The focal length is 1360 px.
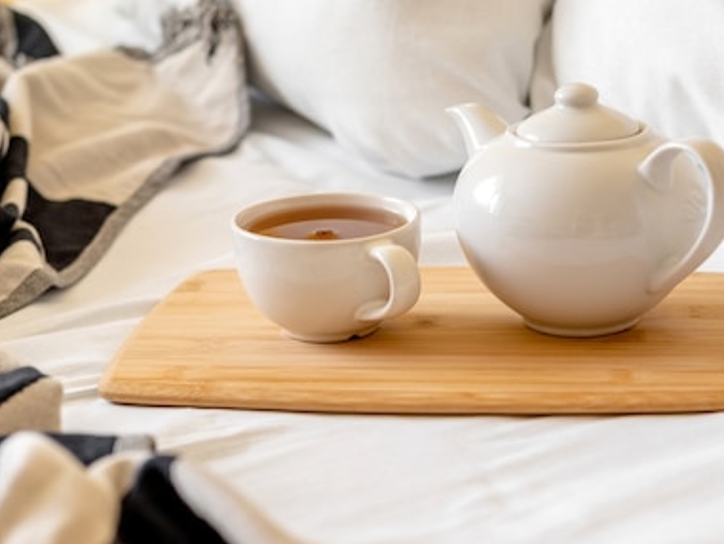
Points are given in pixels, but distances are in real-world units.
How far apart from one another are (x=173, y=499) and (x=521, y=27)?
23.6 inches

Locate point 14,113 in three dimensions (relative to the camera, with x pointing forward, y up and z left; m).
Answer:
(1.13, 0.13, 0.29)

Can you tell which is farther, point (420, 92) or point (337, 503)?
point (420, 92)

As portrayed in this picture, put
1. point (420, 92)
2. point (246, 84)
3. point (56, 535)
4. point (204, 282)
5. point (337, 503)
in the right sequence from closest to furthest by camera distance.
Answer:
1. point (56, 535)
2. point (337, 503)
3. point (204, 282)
4. point (420, 92)
5. point (246, 84)

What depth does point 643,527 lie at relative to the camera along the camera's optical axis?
536 millimetres

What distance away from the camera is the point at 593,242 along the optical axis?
66 centimetres

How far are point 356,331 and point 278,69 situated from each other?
52 centimetres

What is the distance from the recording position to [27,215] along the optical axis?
3.38 feet

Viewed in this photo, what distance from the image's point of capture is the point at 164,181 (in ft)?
3.66

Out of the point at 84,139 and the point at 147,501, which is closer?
the point at 147,501

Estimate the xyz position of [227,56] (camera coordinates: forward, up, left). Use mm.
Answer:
(1233, 196, 122)

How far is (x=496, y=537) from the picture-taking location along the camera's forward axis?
21.1 inches

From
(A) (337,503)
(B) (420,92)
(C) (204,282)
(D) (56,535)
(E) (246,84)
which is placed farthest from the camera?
(E) (246,84)

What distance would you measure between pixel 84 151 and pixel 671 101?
1.63 feet

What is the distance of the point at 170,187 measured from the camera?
1117 millimetres

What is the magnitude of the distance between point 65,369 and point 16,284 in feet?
0.51

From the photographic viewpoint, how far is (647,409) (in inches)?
24.9

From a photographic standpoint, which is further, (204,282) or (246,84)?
(246,84)

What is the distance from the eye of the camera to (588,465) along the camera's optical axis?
23.4 inches

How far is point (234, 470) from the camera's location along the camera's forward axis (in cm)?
61

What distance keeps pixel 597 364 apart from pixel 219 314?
217 millimetres

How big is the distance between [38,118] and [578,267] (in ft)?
2.20

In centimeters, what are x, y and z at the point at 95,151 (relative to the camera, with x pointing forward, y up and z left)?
(113, 10, 22)
